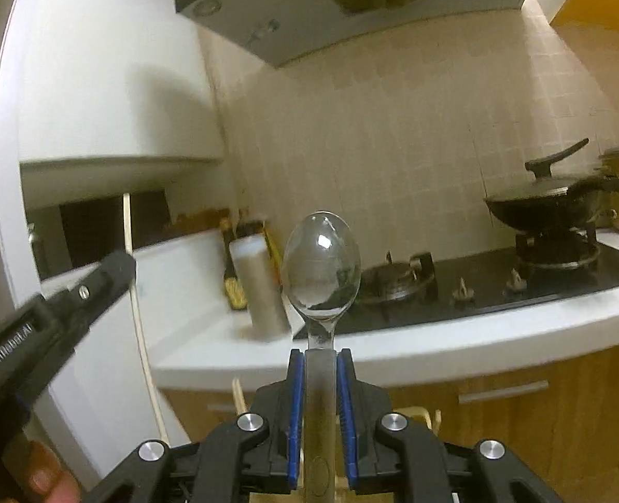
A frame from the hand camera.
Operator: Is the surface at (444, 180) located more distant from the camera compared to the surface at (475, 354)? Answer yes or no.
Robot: Yes.
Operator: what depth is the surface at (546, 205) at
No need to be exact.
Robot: About 48 cm.
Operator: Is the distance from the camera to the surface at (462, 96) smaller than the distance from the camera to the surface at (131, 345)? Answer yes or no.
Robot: No.
